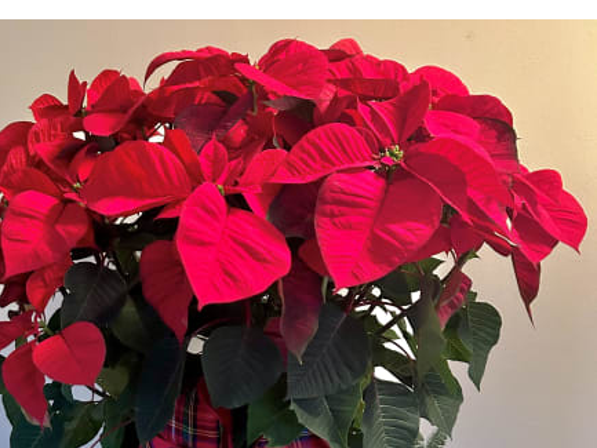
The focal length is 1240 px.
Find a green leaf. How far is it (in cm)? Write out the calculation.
Position in the image: (159, 386)
Opposite edges: (144, 443), (173, 337)
Apparent span = sqrt((173 - 144)^2 + (443 - 337)^2) = 110 px
Actual span ≈ 10.8 cm
Depth = focal length * actual span / apparent span = 1240 * 10.8 / 110 = 121.7 cm
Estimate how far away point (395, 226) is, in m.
1.050
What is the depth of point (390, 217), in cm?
105.5
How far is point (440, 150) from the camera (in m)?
1.087
